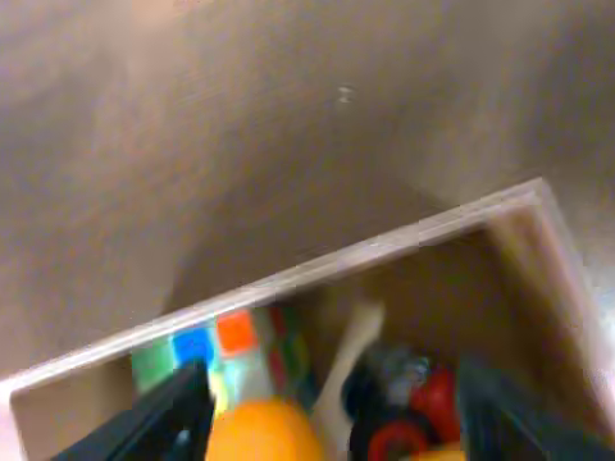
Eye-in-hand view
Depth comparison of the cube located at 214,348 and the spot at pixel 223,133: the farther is the spot at pixel 223,133.
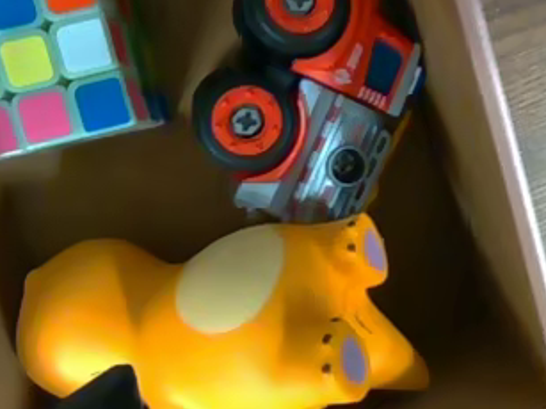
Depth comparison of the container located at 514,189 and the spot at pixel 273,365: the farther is the spot at pixel 273,365.
